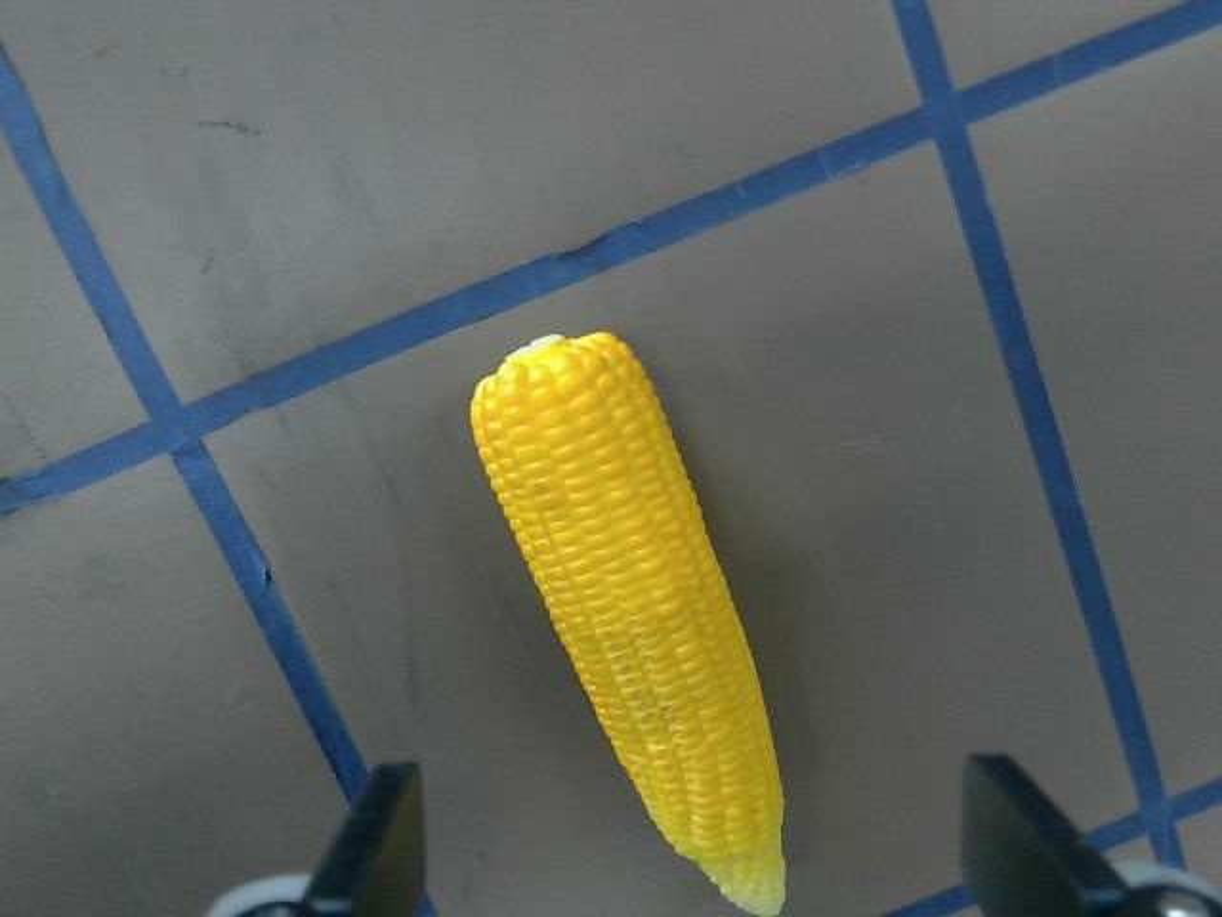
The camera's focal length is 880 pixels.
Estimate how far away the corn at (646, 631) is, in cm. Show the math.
Actual span ≈ 4.7 cm
Edge pixels: (571, 662), (732, 597)
Span in the image = √((732 - 571)² + (662 - 597)²) = 174 px
Distance from the camera = focal length × actual span / span in the image = 880 × 4.7 / 174 = 23.8 cm
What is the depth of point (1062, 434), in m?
0.272
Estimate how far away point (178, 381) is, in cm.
25.5
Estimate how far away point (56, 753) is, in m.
0.272
